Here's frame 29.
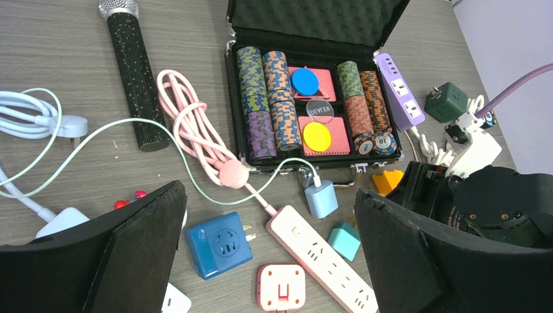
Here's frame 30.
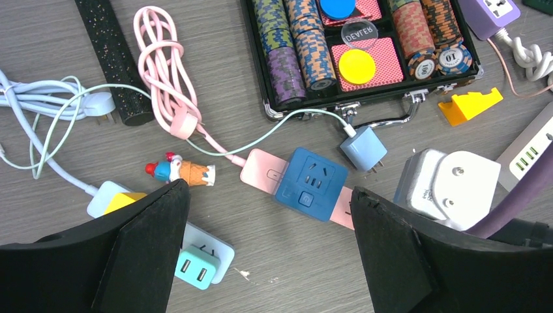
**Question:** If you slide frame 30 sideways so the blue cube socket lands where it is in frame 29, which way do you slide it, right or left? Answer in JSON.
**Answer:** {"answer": "left"}

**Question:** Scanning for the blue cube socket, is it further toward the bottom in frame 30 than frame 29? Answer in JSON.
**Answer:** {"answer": "no"}

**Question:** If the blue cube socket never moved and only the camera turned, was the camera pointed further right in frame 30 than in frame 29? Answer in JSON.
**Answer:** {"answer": "no"}

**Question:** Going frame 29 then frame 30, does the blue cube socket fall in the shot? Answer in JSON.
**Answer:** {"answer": "no"}

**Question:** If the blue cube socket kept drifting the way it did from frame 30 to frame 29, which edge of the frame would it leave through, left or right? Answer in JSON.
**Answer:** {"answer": "left"}

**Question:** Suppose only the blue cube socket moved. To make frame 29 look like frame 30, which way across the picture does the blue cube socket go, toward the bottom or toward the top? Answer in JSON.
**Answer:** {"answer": "toward the top"}

